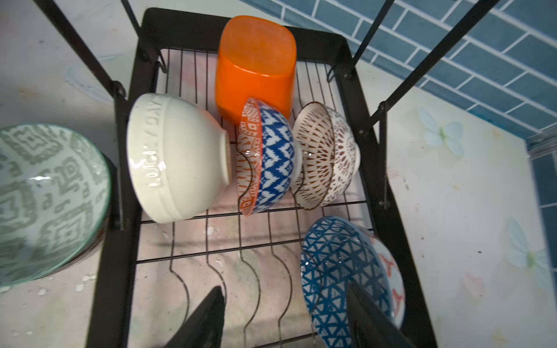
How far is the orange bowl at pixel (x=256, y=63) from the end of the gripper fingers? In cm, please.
I'd put it at 20.2 cm.
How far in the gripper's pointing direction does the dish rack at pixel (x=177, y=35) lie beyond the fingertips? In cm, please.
26.8 cm from the fingertips.
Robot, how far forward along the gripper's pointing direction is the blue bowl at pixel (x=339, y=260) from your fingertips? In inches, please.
About 3.6 in.
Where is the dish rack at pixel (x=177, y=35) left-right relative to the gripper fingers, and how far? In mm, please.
Close to 144 mm to the left.
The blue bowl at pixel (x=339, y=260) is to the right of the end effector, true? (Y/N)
Y
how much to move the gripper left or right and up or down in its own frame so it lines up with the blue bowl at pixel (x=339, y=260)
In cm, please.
Go 6.3 cm to the right and 7.9 cm down.
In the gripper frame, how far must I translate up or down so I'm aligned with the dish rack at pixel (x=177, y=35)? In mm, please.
It's 136 mm up.
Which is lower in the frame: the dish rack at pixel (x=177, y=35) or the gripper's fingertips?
The gripper's fingertips are lower in the frame.
